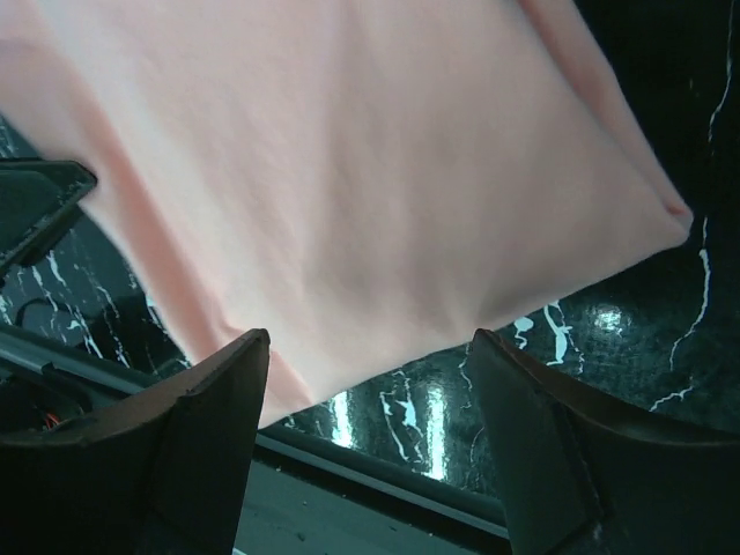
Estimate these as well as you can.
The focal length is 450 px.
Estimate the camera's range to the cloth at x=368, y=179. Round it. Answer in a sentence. The distance between the lens and the cloth is 15 centimeters.
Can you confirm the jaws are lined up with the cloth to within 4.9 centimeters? Yep
